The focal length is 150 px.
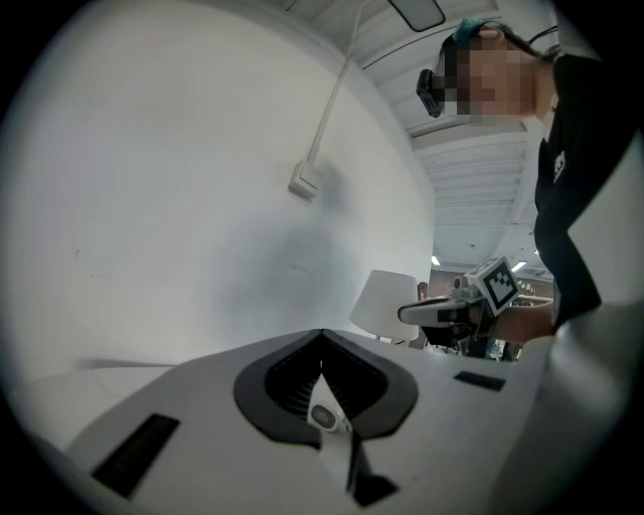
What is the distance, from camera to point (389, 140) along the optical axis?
2.781 ft

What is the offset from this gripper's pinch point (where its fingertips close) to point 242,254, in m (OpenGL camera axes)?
(-0.205, 0.057, -0.239)

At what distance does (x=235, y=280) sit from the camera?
0.34m

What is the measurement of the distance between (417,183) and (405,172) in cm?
33.9

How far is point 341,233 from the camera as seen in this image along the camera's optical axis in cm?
57.4

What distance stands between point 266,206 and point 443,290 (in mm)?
5944

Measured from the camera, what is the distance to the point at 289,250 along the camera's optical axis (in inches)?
17.14

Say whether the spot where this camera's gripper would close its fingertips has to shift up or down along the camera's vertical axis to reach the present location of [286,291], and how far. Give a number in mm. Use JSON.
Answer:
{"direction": "down", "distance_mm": 50}

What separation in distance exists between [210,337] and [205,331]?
0.070ft

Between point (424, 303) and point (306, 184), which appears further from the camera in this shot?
point (306, 184)

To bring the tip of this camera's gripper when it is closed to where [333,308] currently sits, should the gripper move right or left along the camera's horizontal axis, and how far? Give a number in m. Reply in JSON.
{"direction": "right", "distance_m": 0.038}

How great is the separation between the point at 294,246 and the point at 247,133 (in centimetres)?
35.0

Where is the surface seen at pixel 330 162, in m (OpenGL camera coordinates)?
(0.032, 0.351, -0.513)

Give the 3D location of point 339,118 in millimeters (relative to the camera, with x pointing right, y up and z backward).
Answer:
(78, 611, -530)

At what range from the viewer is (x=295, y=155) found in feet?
1.37

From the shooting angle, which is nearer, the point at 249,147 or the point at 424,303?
the point at 424,303

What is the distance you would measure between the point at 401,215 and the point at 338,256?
0.69m

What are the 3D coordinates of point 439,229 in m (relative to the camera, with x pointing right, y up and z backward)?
(2.531, 0.577, -2.779)

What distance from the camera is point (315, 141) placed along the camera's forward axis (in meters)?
0.46

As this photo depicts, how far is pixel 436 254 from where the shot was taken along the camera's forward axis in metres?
4.18

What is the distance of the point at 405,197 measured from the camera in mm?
1006

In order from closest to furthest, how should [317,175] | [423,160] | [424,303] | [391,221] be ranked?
[424,303] → [317,175] → [391,221] → [423,160]

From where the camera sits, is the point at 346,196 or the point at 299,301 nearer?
the point at 299,301

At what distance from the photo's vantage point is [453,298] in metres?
0.21

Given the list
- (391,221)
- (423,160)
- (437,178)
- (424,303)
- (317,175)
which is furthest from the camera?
(437,178)

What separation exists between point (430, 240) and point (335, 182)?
1687mm

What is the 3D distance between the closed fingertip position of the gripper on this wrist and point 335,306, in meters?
0.49
